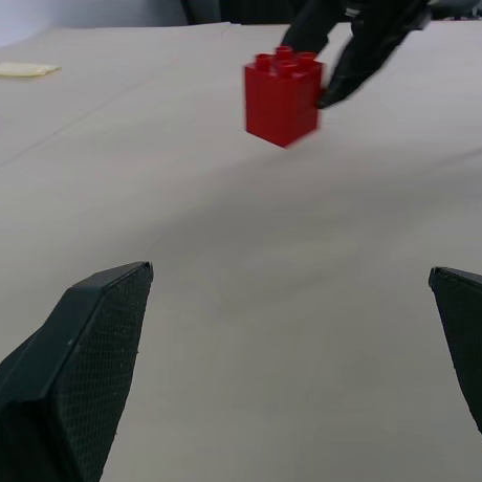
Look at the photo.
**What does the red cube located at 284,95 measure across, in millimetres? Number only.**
45

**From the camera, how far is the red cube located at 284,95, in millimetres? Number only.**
235

